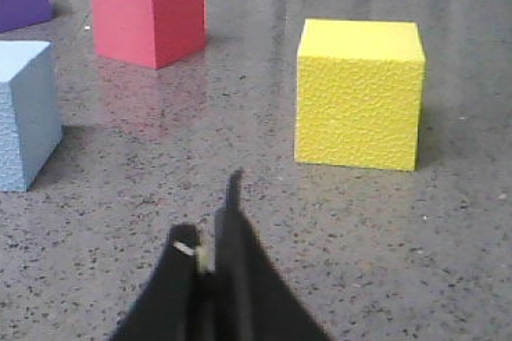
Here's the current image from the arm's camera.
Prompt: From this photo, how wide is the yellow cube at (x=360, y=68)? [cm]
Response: 5.8 centimeters.

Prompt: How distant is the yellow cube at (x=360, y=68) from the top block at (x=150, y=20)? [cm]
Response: 19.0 centimeters.

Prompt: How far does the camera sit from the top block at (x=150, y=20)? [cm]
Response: 47.6 centimeters.

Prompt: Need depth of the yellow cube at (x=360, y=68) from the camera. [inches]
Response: 12.9 inches.

